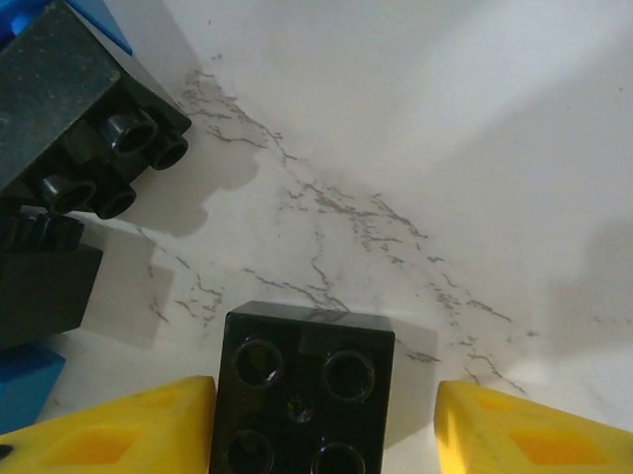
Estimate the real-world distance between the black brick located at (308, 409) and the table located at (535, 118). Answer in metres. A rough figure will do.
0.08
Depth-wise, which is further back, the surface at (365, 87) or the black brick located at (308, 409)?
surface at (365, 87)
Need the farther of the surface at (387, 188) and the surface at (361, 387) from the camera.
surface at (387, 188)
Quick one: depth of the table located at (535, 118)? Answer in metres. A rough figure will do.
0.10
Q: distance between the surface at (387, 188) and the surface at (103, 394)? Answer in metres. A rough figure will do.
0.08
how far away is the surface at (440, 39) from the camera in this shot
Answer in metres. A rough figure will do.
0.10
